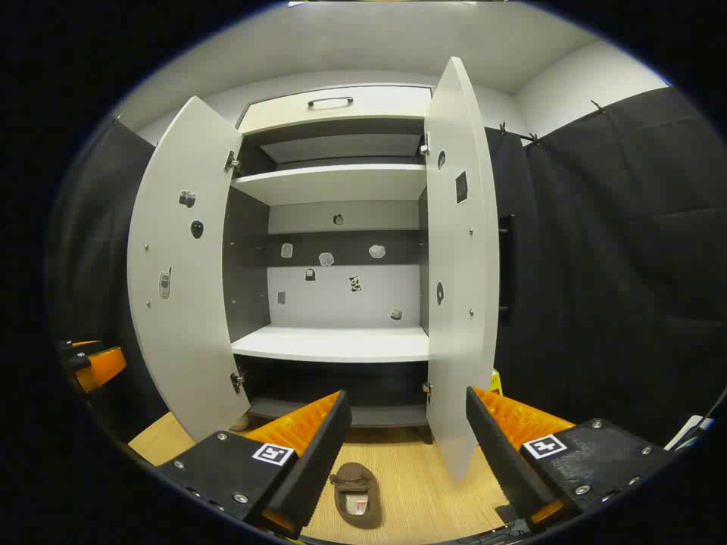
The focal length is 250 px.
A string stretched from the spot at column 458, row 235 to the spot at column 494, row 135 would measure 110.0 centimeters.
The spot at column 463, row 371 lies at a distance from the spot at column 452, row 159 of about 32.6 centimeters.
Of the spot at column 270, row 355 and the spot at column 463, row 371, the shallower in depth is the spot at column 463, row 371.
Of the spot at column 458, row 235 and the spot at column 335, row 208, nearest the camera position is the spot at column 458, row 235.
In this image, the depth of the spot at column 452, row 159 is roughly 29.0 centimeters.
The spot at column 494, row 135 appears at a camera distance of 90.9 centimeters.
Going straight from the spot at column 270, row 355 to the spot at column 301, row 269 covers 37.7 centimeters.
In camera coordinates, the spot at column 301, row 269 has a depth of 79.2 centimeters.
